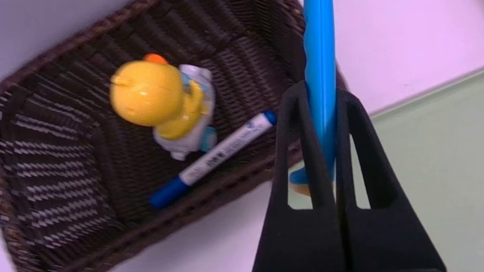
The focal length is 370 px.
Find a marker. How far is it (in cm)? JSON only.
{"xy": [248, 133], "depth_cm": 34.6}
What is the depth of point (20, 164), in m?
0.34
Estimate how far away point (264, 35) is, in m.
0.39
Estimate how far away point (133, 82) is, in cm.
27.5
